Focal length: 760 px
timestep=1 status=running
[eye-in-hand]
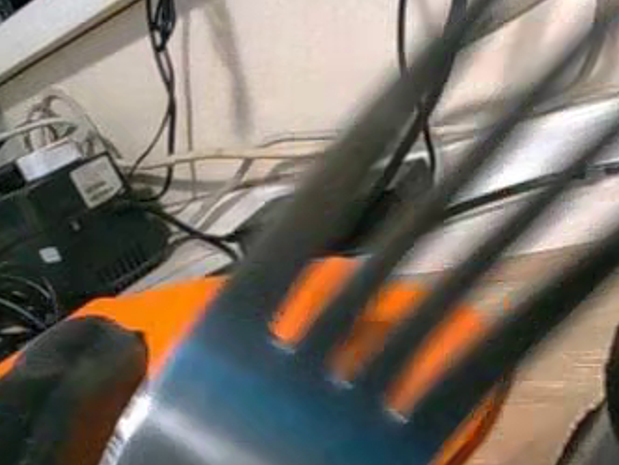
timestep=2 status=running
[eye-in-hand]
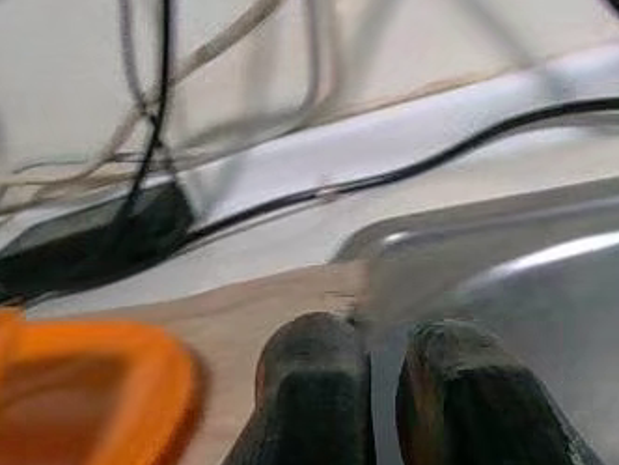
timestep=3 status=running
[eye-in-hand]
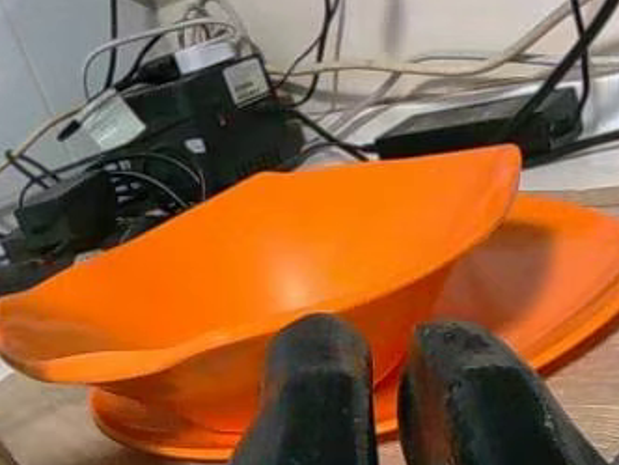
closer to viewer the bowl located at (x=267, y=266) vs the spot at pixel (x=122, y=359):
the spot at pixel (x=122, y=359)
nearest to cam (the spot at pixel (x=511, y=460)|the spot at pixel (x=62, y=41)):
the spot at pixel (x=511, y=460)
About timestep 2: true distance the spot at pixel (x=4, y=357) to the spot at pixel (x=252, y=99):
25 centimeters
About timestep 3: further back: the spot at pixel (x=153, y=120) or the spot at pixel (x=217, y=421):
the spot at pixel (x=153, y=120)
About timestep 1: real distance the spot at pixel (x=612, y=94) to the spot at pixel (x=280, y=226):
34 centimeters
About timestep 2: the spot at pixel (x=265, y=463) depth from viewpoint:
7 centimeters
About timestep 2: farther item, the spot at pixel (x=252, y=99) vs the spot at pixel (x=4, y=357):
the spot at pixel (x=252, y=99)
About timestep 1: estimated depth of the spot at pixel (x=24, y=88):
74 centimeters
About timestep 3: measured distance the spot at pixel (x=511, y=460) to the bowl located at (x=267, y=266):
28 centimeters
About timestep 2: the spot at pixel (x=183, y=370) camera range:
26 centimeters
